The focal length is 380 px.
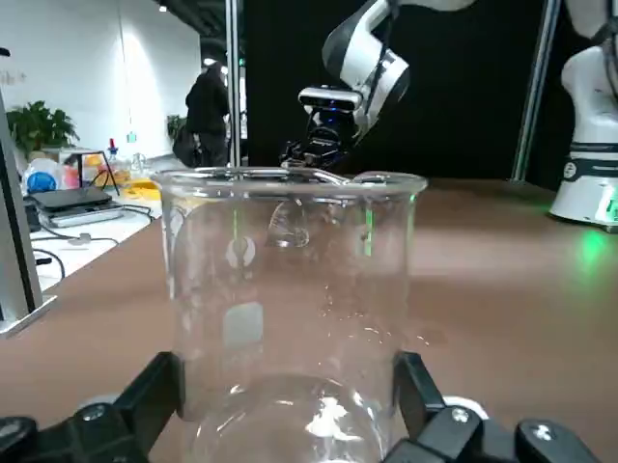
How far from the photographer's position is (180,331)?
0.490 feet

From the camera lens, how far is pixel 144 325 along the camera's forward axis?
0.406 m

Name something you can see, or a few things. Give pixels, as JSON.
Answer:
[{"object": "beaker", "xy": [241, 300]}]

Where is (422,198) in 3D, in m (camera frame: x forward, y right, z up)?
(1.118, 0.333, 0.115)

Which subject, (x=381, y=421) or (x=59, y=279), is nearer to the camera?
(x=381, y=421)

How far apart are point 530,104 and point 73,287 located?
159.6cm

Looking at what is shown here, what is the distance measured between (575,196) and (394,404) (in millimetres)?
917

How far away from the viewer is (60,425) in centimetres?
10.0

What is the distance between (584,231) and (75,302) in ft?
3.194

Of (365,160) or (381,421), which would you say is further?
(365,160)

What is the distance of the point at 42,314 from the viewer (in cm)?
41.7

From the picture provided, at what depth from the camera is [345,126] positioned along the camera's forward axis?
0.589 m

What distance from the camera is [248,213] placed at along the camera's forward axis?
0.472ft

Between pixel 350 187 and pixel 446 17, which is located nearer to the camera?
pixel 350 187

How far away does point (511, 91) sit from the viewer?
143.1 cm

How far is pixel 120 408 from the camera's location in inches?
4.10

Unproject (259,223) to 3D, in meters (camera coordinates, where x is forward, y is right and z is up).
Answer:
(0.146, -0.020, 0.005)

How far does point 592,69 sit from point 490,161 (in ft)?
2.321
